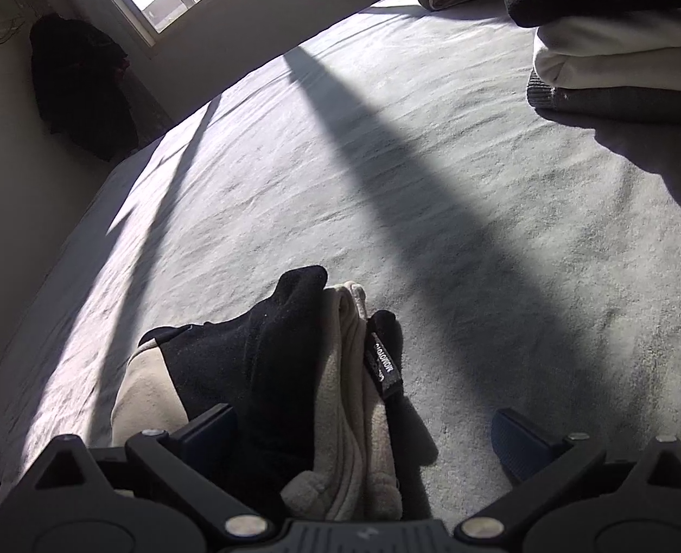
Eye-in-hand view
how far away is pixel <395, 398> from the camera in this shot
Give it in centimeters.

~17.8 cm

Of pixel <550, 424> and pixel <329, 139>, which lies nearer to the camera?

pixel <550, 424>

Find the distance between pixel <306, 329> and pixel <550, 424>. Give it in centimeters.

~10.3 cm

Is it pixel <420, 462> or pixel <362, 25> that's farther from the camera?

pixel <362, 25>

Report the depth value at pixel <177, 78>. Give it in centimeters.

~231.7 cm

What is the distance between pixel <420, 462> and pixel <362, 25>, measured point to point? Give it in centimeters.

~111.9 cm

